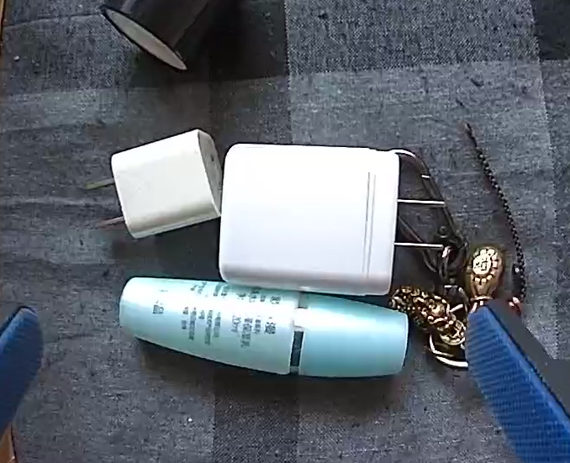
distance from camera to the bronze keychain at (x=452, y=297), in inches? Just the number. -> 6.3
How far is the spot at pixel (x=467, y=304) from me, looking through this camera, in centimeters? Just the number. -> 15.8
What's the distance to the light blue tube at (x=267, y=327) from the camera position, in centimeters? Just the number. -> 14.6
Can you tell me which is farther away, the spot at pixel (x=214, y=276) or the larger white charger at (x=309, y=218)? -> spot at pixel (x=214, y=276)
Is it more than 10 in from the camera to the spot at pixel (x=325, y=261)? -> no
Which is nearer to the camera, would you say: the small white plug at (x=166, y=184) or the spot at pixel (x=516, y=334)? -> spot at pixel (x=516, y=334)
